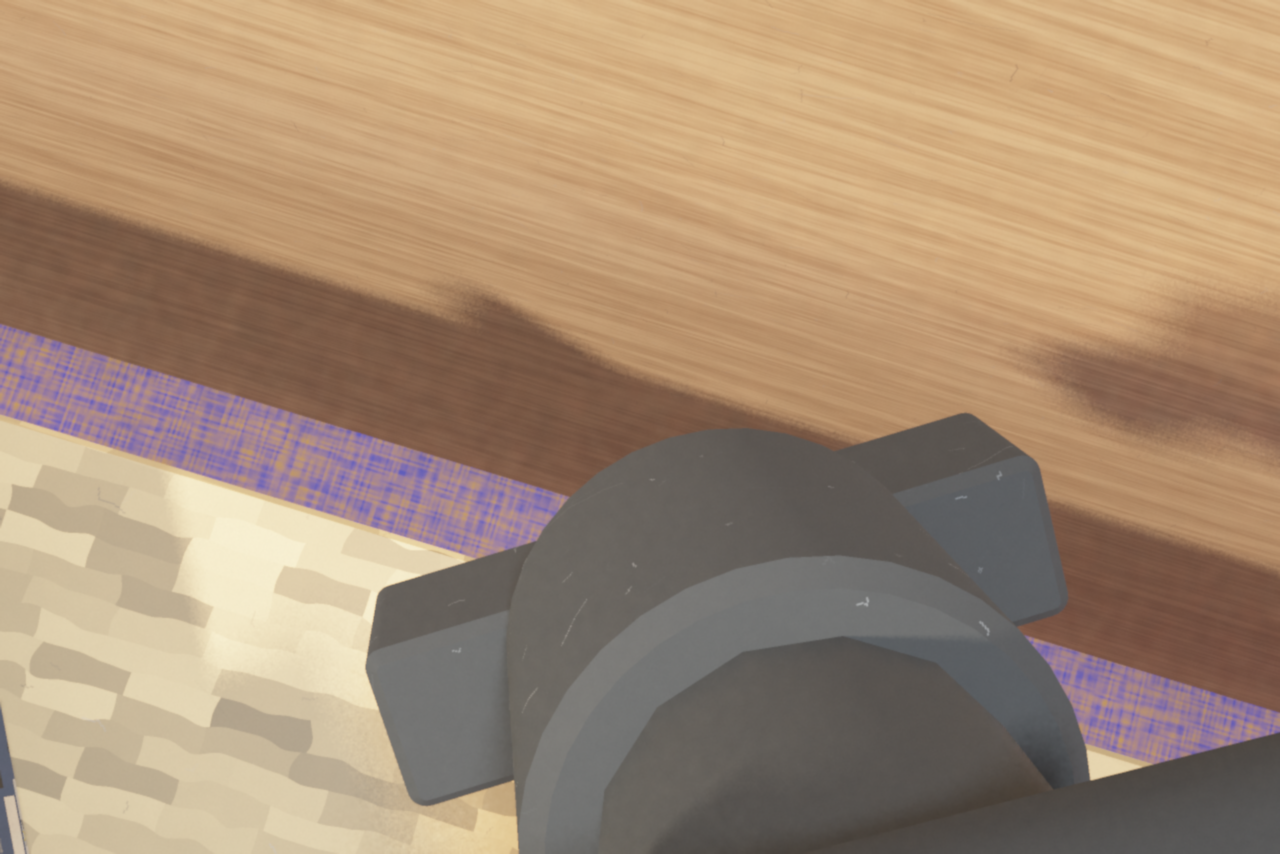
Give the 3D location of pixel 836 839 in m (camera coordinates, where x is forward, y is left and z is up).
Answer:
(0.143, -0.017, -0.036)

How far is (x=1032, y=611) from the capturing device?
268mm

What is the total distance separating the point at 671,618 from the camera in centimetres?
18.7

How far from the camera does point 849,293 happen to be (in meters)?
0.550

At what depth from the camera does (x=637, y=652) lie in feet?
0.614

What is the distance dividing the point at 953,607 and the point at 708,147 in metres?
0.286

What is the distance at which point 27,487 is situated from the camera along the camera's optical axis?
0.515 m

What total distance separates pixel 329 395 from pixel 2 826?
656 mm

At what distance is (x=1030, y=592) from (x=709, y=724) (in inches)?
4.20

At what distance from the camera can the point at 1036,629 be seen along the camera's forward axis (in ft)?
3.992

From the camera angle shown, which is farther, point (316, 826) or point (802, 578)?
point (316, 826)

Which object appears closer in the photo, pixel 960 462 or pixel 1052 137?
pixel 960 462

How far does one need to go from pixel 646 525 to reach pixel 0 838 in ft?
1.101

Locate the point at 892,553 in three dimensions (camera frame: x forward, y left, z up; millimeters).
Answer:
(195, -30, -15)

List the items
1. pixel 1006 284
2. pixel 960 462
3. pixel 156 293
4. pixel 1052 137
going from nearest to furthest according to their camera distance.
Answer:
pixel 960 462 < pixel 1052 137 < pixel 1006 284 < pixel 156 293

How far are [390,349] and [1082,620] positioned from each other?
0.519m

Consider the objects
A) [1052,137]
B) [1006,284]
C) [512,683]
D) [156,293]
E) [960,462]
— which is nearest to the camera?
[512,683]

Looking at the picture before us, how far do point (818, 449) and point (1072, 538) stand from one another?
2.064ft

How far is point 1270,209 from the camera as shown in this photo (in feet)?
1.276

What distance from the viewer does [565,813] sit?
0.190 m

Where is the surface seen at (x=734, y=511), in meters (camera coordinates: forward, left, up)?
(0.210, -0.012, -0.011)

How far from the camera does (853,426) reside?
0.742m

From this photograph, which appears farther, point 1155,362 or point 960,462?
point 1155,362
